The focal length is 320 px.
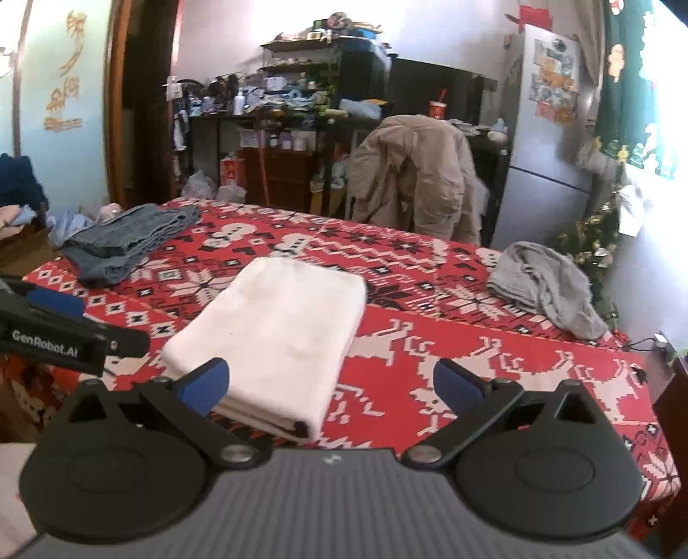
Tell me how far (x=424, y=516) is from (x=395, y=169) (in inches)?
50.41

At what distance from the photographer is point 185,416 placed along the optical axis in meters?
0.07

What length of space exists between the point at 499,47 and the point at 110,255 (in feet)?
7.61

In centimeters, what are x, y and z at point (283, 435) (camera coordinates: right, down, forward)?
(-3.6, 11.6, 22.2)

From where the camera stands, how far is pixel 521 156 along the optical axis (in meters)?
1.30

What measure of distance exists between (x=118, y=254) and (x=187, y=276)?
13.6 centimetres

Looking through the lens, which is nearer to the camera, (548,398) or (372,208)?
(548,398)

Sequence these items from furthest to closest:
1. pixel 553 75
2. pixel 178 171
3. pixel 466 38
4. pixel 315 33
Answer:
pixel 178 171 > pixel 315 33 > pixel 466 38 > pixel 553 75

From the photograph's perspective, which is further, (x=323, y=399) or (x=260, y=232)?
(x=260, y=232)

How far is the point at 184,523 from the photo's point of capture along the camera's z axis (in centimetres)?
3.5

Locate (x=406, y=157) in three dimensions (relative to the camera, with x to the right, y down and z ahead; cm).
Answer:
(29.0, -48.2, 113.4)

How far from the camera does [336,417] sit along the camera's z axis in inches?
9.74

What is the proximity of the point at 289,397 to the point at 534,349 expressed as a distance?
30.5 centimetres

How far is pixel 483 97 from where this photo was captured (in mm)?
1656

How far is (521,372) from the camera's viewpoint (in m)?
0.30

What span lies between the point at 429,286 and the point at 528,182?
52.50 inches

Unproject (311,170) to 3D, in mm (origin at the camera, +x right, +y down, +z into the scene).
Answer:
(-120, -705, 1917)

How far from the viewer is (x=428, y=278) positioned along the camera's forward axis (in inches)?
18.92

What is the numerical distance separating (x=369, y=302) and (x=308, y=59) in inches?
86.20

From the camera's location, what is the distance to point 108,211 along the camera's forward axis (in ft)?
4.45

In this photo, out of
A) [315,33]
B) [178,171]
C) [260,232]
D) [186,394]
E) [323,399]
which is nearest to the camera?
[186,394]

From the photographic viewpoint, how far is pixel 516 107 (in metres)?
1.23
